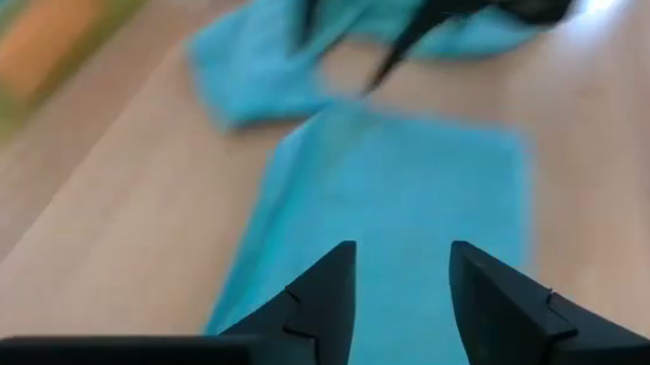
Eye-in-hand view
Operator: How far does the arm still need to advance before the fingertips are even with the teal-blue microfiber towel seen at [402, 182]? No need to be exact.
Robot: Around 147 millimetres.
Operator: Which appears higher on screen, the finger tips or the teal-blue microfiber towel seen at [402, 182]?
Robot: The teal-blue microfiber towel seen at [402, 182].
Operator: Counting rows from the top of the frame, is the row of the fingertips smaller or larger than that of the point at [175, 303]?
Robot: Smaller.
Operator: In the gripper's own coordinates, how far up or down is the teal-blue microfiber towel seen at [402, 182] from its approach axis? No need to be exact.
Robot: 23 millimetres down.
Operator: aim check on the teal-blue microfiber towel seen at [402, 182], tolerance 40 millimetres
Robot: Yes.
